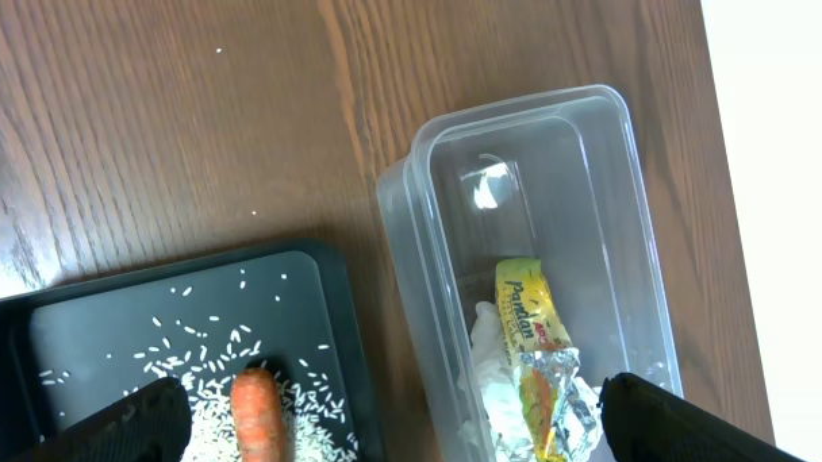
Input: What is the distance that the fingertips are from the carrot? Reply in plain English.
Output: I'd put it at 18.1 cm.
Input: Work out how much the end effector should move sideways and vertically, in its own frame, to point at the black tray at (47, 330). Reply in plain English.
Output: It's 18.9 cm left and 7.5 cm down.
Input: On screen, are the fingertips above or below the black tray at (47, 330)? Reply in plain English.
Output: The fingertips appear below the black tray at (47, 330) in the 2D image.
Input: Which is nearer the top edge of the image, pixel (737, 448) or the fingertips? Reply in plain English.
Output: The fingertips are closer to the top edge than pixel (737, 448).
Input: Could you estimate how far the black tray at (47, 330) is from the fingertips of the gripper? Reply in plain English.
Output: Estimated at 23.7 cm.
